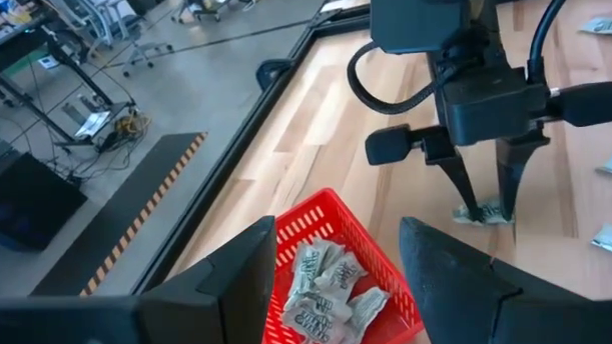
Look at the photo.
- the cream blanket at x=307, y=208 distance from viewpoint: Not in view
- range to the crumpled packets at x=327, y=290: 0.27 m
